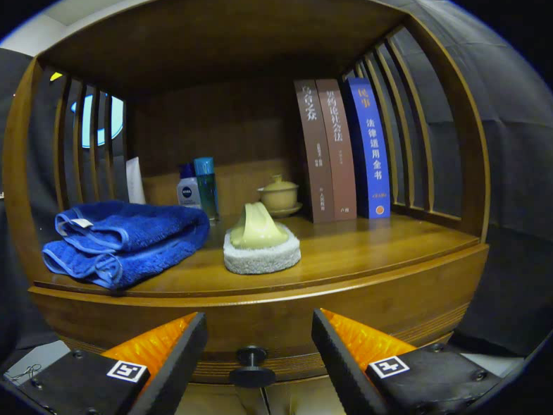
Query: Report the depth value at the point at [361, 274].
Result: 17.1 centimeters
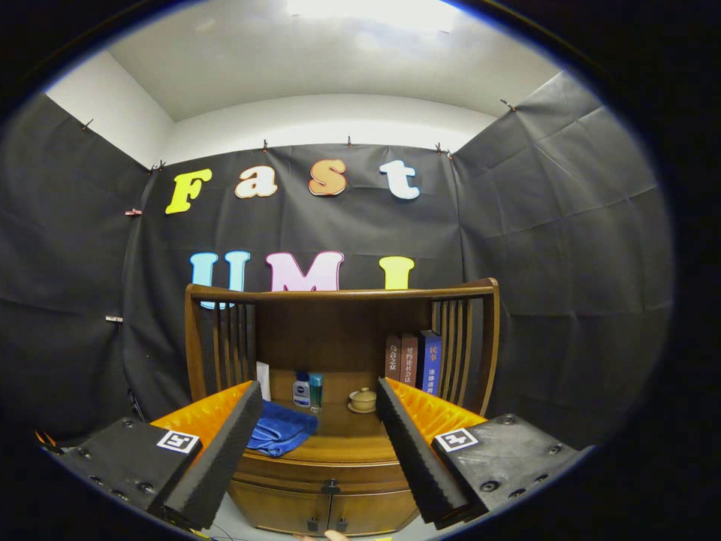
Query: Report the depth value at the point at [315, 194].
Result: 112.2 centimeters
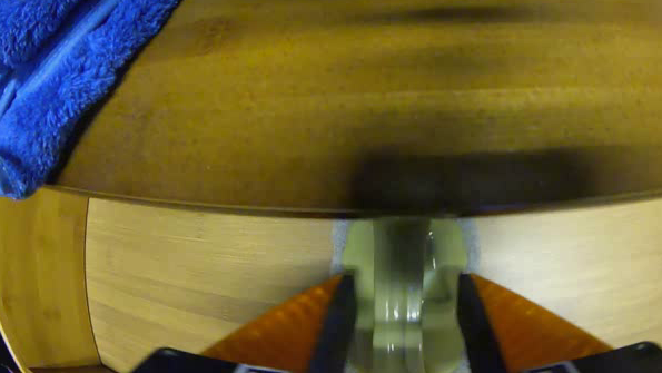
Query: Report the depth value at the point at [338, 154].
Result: 8.4 centimeters
